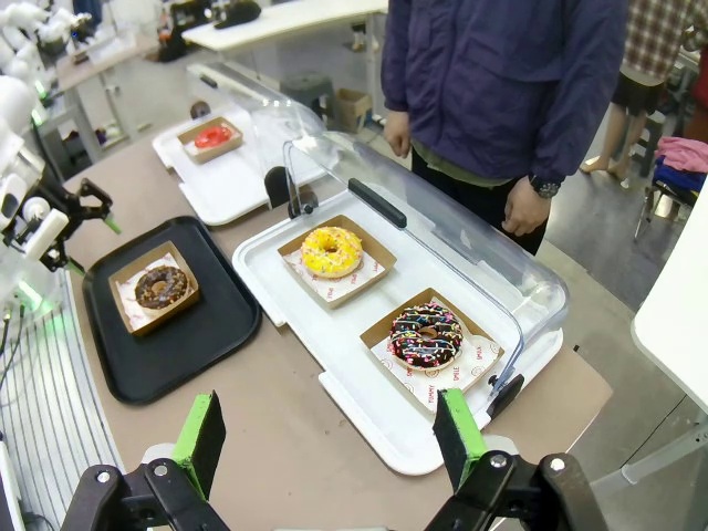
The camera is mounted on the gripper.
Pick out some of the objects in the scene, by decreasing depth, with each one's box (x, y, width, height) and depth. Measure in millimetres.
- cardboard box: [336, 88, 37, 45]; 2562 mm
- gray stool: [280, 72, 60, 56]; 2445 mm
- gray stool: [632, 112, 34, 65]; 1723 mm
- pink cloth: [657, 137, 51, 36]; 1345 mm
- cardboard box: [177, 116, 66, 48]; 919 mm
- red donut: [195, 125, 38, 23]; 872 mm
- white tray: [153, 106, 171, 120]; 778 mm
- cardboard box: [108, 241, 92, 95]; 628 mm
- yellow donut: [301, 227, 62, 52]; 619 mm
- clear plastic cover: [209, 63, 116, 112]; 619 mm
- cardboard box: [278, 215, 119, 94]; 613 mm
- black wristwatch: [529, 174, 32, 25]; 606 mm
- chocolate sprinkle donut: [135, 266, 54, 44]; 586 mm
- black tray: [82, 216, 179, 189]; 523 mm
- chocolate sprinkle donut: [391, 302, 71, 66]; 493 mm
- cardboard box: [361, 289, 142, 125]; 492 mm
- white tray: [233, 191, 330, 285]; 452 mm
- clear plastic cover: [284, 132, 285, 259]; 377 mm

